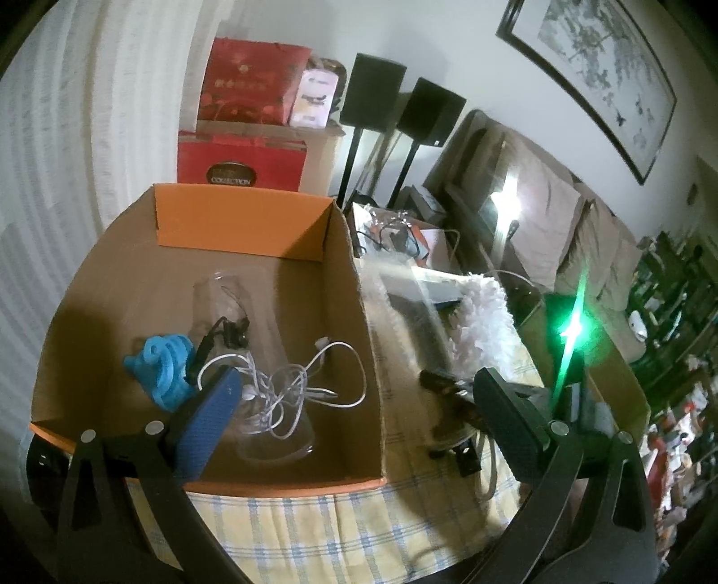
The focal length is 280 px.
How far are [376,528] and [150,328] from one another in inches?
11.31

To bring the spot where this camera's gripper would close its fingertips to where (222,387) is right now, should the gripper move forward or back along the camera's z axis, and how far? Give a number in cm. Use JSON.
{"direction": "back", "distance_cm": 4.1}

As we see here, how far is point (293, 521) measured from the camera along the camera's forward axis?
15.6 centimetres

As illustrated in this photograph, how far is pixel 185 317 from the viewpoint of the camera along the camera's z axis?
254 millimetres

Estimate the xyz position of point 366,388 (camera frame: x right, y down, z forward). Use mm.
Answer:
(6, 66, 179)

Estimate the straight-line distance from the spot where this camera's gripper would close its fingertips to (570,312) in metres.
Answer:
0.132

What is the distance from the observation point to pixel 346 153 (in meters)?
0.966

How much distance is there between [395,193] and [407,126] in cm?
28.8

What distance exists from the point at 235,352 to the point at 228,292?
0.096m

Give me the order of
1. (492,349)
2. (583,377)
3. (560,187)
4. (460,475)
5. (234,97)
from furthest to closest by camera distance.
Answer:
(560,187)
(234,97)
(492,349)
(460,475)
(583,377)

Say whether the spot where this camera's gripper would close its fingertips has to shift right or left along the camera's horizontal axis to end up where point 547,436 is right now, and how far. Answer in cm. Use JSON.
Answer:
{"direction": "right", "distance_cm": 5.7}

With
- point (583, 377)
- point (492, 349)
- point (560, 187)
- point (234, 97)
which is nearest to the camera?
point (583, 377)

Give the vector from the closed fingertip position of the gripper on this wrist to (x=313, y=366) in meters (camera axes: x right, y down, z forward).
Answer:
(-0.043, 0.040, 0.133)

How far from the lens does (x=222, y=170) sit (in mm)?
511

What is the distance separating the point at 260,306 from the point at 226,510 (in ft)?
0.701

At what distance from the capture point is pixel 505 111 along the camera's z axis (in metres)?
0.903

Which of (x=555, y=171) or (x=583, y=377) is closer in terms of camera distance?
(x=583, y=377)

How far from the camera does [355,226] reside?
71.2 cm

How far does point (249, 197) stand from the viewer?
292 millimetres

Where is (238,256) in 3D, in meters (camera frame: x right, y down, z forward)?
(-0.156, -0.044, 0.338)

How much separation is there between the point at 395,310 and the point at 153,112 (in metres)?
0.474

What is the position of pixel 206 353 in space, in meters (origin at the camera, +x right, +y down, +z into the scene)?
(-0.125, 0.053, 0.201)

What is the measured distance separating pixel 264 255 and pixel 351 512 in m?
0.312

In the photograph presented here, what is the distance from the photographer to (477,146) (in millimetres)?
937

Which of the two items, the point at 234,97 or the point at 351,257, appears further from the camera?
the point at 234,97

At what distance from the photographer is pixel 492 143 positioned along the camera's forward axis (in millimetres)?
869

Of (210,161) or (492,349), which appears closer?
(492,349)
